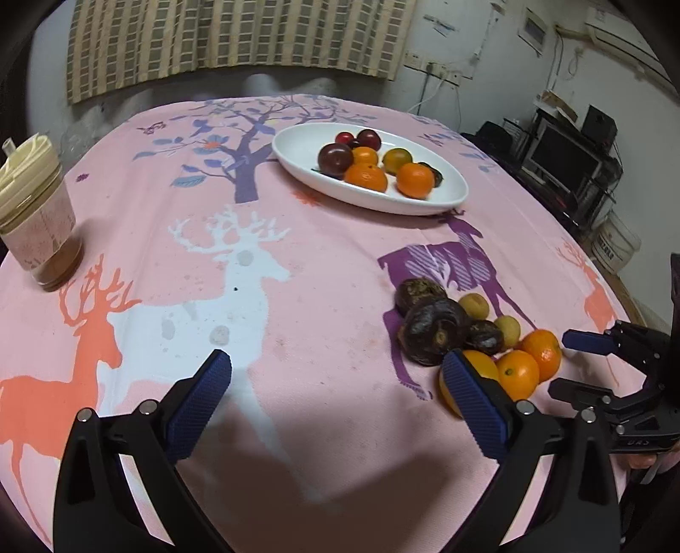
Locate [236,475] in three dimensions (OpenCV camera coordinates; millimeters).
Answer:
(-49, 95, 94)

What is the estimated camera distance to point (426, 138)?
0.525 m

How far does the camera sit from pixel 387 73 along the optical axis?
79.4cm

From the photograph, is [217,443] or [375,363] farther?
[375,363]

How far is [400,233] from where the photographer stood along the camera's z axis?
0.242 m

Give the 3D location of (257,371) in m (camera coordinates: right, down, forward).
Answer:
(-0.044, 0.051, 0.135)

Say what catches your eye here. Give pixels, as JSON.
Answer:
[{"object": "lidded cup", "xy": [35, 213]}]

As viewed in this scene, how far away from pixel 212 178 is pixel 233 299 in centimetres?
17.3

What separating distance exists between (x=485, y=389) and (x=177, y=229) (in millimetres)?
241

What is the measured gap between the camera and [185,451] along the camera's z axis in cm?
6.0

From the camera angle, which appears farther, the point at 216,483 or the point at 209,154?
the point at 209,154

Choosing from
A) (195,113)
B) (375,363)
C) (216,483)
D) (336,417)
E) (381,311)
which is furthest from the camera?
(195,113)

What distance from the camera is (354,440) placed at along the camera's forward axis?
0.388 ft

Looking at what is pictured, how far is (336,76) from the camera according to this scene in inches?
34.25

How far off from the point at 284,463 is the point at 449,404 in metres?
0.101

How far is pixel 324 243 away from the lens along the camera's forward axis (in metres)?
0.212

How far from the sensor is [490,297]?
0.212 m

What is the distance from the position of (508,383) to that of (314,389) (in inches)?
4.63
